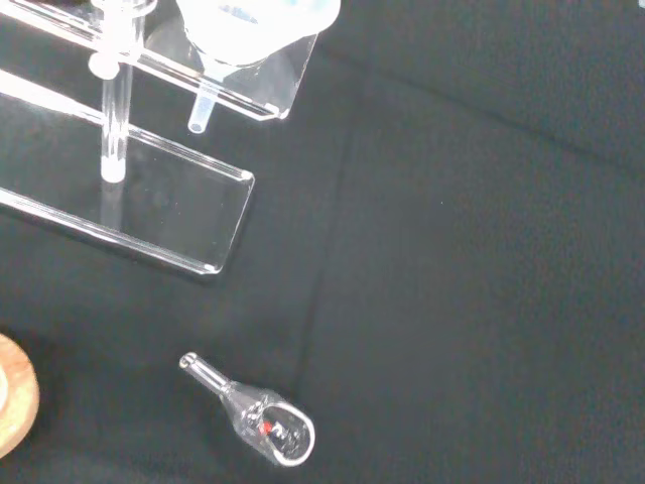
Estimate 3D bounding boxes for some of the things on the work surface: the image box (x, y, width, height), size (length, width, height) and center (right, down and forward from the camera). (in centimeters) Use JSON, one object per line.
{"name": "clear glass flask", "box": [179, 353, 136, 114], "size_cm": [10.6, 3.4, 2.0], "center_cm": [-5.3, 11.4, 41.7]}

